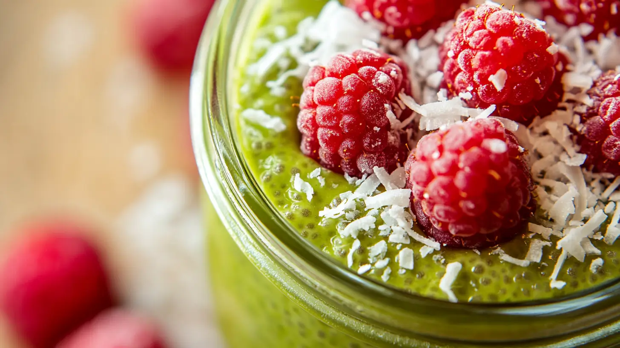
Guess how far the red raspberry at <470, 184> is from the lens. 5.3 in
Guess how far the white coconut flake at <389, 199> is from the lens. 5.7 in
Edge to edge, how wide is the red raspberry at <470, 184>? 0.7 in
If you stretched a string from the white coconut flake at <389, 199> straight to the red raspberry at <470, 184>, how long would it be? 0.6 in
